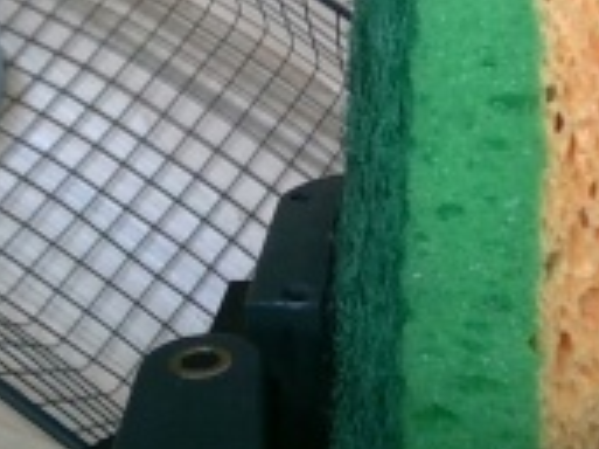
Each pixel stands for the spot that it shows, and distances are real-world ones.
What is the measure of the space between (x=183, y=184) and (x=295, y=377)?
228mm

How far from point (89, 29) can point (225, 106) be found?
0.218 ft

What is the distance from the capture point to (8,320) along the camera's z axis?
0.287 m

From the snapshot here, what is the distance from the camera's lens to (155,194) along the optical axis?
300 mm

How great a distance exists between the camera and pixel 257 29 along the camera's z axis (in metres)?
0.320

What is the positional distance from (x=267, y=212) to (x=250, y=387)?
0.228 meters

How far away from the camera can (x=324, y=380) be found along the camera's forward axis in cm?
7.8

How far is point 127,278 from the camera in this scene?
29.1 centimetres

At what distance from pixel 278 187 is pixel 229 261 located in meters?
0.034

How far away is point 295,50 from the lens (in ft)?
1.038

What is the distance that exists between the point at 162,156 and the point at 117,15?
66 millimetres

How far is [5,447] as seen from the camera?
0.901ft

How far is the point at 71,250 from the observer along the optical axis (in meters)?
0.294

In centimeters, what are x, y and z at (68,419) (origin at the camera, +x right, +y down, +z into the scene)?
(-7.9, 6.7, 27.7)

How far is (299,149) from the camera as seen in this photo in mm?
304

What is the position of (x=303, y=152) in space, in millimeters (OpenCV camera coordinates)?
(2, -29, 304)

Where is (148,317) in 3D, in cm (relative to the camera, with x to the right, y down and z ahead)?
(-5.3, 3.3, 28.6)

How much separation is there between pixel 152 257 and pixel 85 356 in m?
0.041
